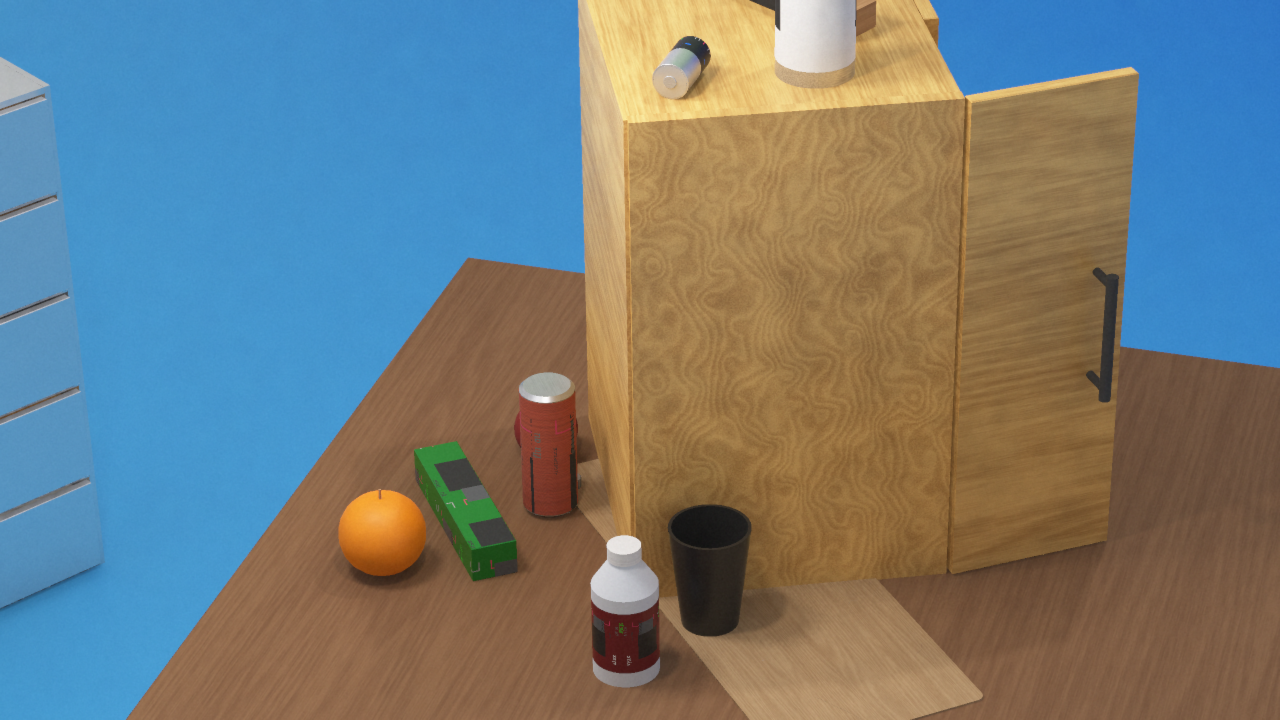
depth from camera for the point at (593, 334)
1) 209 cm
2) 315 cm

2

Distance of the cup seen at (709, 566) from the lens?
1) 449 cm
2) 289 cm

2

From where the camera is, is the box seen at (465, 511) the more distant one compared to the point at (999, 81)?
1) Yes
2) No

2

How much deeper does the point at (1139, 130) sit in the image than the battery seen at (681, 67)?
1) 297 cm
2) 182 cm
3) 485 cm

1

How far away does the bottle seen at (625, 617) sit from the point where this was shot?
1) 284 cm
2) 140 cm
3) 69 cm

1

